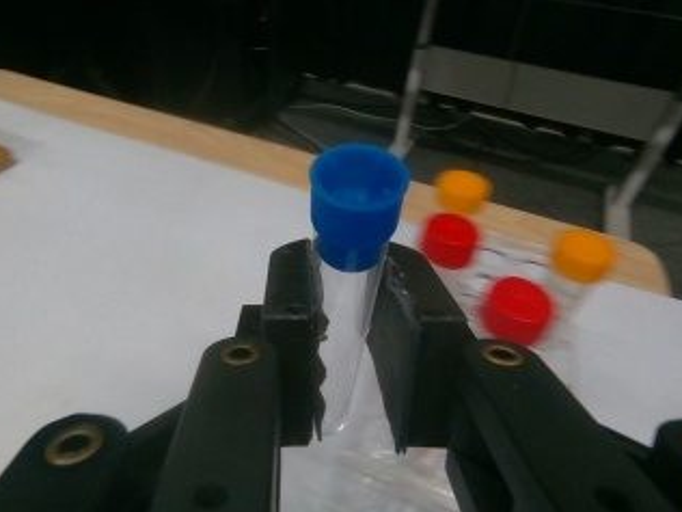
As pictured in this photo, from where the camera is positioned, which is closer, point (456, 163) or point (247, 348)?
point (247, 348)

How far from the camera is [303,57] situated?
1.997m

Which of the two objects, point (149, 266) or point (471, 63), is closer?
point (149, 266)

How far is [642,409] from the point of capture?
0.911 feet

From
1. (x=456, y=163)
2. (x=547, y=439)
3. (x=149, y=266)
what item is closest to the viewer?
(x=547, y=439)

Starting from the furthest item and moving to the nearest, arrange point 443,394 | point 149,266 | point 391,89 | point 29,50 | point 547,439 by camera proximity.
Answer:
1. point 391,89
2. point 29,50
3. point 149,266
4. point 443,394
5. point 547,439

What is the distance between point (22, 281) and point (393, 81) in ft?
6.831

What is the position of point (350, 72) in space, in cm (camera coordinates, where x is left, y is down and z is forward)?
(-3.9, -84.3, 216.7)

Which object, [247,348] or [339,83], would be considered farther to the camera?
[339,83]

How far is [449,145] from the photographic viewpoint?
1893mm

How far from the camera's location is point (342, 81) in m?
2.200

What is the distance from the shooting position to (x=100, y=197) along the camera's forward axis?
365 millimetres

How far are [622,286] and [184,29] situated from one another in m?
1.425

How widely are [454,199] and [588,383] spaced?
16.0 cm

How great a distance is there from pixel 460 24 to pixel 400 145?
53.0cm

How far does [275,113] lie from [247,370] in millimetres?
1869

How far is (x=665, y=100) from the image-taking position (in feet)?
4.696

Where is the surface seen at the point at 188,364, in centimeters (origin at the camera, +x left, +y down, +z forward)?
(8.7, 6.1, 25.9)

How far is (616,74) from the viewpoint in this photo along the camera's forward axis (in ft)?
5.798

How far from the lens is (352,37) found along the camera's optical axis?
2.066 m

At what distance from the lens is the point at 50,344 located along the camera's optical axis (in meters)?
0.256

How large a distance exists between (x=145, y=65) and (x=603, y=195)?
5.264 feet

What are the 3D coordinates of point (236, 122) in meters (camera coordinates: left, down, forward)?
(0.380, -0.483, 1.664)
